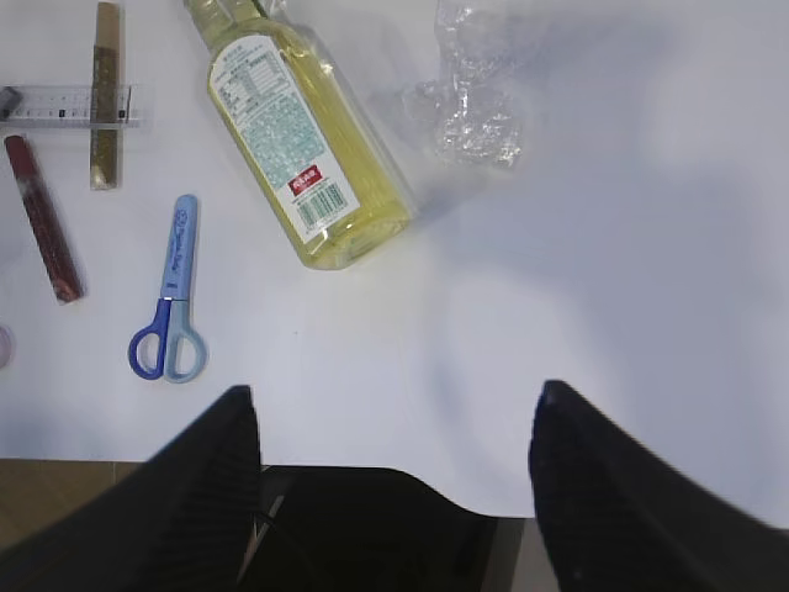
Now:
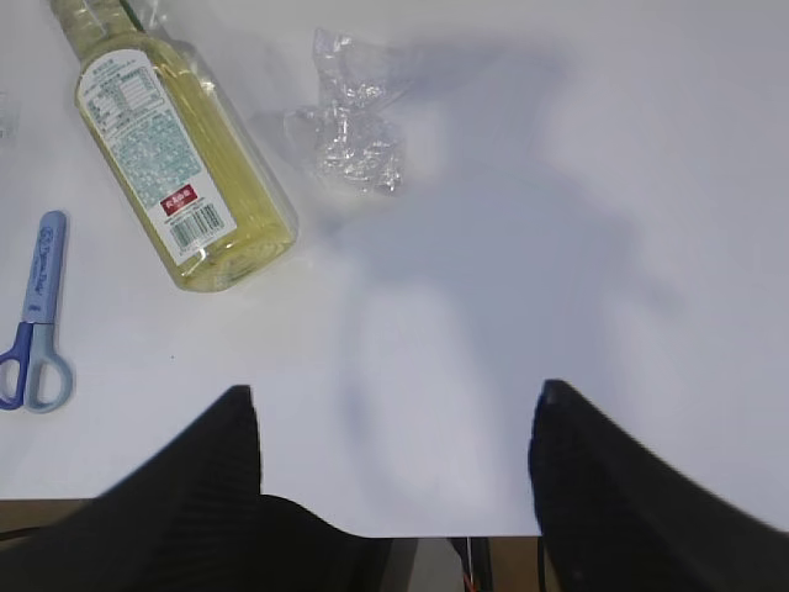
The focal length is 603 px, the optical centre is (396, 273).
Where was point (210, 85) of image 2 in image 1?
[328, 67]
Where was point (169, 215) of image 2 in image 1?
[296, 195]
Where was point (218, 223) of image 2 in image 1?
[342, 202]
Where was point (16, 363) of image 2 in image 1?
[156, 336]
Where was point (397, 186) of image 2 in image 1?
[516, 161]
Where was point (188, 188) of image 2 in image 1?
[313, 168]
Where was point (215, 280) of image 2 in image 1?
[336, 259]
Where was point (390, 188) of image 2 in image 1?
[508, 163]
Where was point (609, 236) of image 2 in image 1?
[756, 209]
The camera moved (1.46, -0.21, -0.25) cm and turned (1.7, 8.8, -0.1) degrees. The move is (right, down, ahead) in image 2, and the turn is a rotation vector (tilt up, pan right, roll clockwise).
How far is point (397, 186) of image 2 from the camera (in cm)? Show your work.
Same point in image 1: (516, 161)
Lens distortion: small
With the camera's turn undone = (516, 161) rotated by (-1.7, -8.8, 0.1) degrees = (422, 181)
Disparity in x = 422 - 397 = 25 px
Pixels from centre = 422 - 396 = 26 px
Depth = (focal length × move right - pixels from centre × move ahead) / disparity = (603 × 1.46 - 26 × (-0.25)) / 25 = (880.38 - (-6.5)) / 25 = 886.88 / 25 = 35.5 cm
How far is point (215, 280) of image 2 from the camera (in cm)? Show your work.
Same point in image 1: (336, 259)
Lens distortion: small
With the camera's turn undone = (336, 259) rotated by (-1.7, -8.8, 0.1) degrees = (240, 277)
Disparity in x = 240 - 215 = 25 px
Pixels from centre = 240 - 396 = -156 px
Depth = (focal length × move right - pixels from centre × move ahead) / disparity = (603 × 1.46 - (-156) × (-0.25)) / 25 = (880.38 - 39) / 25 = 841.38 / 25 = 33.7 cm
